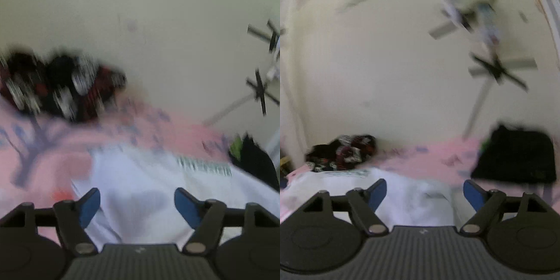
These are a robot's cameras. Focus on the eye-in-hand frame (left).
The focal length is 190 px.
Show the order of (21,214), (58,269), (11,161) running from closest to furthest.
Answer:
(58,269) < (21,214) < (11,161)

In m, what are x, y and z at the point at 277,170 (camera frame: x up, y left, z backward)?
(-0.134, -0.626, -0.689)

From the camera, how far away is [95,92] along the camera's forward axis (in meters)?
0.357

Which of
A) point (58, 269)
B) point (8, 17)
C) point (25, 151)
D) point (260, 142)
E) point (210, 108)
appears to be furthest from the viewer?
point (260, 142)

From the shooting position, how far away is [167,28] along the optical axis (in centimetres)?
45.3

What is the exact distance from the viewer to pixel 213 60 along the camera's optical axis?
1.704 ft

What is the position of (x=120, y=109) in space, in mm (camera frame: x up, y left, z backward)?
(81, 53, -509)

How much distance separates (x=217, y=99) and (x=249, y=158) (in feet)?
0.739

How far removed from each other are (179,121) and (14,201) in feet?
1.773

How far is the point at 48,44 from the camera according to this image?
0.434m

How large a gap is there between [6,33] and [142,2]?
1.306ft

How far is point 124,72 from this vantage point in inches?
20.52

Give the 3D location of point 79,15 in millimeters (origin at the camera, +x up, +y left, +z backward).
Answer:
(331, 160, -402)

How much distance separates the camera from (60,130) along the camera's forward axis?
12.63 inches

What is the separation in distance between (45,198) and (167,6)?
515 millimetres

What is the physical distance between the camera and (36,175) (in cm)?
22.6

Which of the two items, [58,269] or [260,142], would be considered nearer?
[58,269]

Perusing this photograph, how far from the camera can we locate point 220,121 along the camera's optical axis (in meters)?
0.657

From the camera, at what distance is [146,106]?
1.924ft

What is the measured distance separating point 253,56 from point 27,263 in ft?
2.310

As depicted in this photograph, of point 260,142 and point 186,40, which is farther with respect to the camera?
point 260,142

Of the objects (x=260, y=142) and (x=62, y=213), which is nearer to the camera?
(x=62, y=213)

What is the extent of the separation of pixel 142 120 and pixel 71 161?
0.901 feet
